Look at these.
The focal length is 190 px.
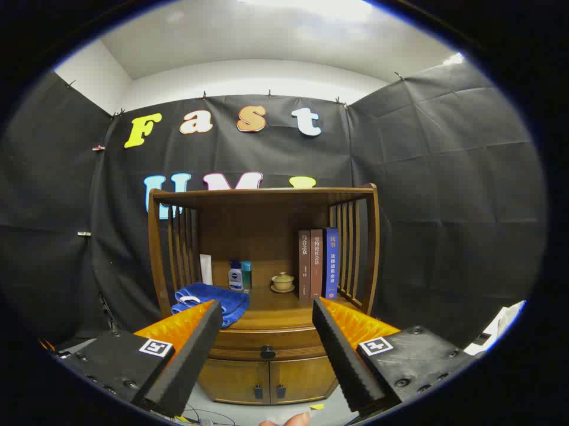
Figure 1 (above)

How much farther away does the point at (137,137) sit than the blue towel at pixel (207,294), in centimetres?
Approximately 50.6 cm.
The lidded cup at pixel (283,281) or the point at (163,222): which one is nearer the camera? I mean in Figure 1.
The lidded cup at pixel (283,281).
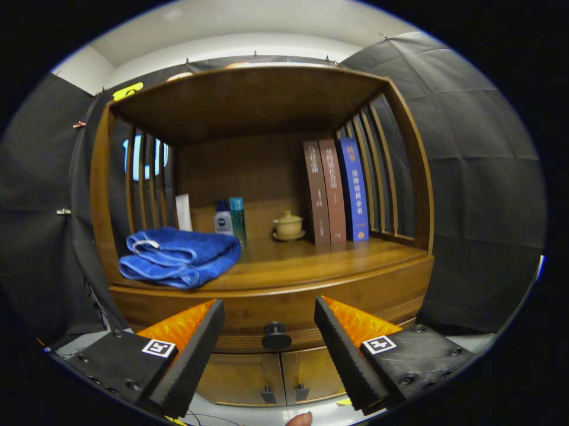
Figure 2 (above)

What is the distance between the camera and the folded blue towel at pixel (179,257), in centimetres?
Approximately 25.1 cm.
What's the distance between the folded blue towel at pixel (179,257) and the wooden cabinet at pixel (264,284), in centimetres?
Approximately 13.4 cm.
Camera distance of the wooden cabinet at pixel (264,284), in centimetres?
Approximately 24.3 cm.
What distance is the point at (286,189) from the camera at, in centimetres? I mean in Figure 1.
Approximately 42.9 cm.
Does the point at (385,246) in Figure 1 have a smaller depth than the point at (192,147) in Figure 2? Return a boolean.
False
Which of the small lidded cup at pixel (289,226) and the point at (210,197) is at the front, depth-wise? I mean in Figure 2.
The small lidded cup at pixel (289,226).
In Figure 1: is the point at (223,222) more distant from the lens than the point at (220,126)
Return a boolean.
False
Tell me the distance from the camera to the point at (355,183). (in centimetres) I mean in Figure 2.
Approximately 40.6 cm.
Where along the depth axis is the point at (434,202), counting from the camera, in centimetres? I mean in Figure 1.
Approximately 74.4 cm.
